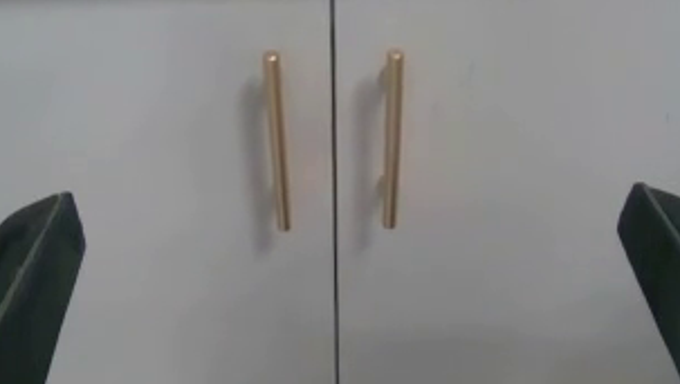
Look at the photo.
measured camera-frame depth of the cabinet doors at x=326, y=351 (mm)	631
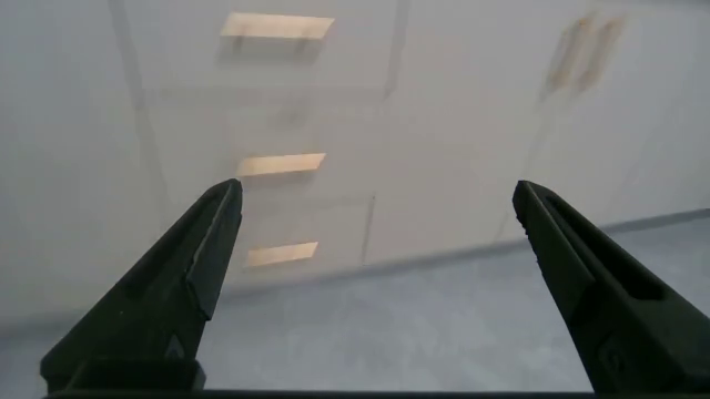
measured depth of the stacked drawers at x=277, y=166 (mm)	626
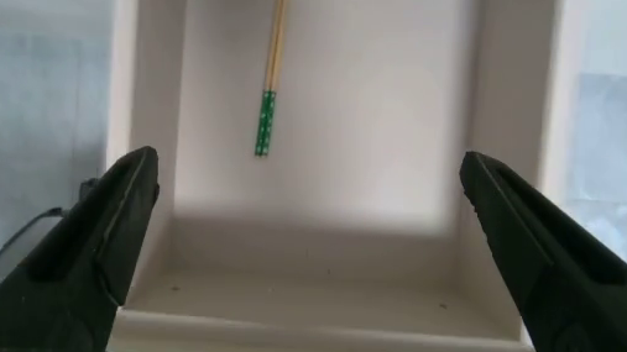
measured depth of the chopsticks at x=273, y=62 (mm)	405
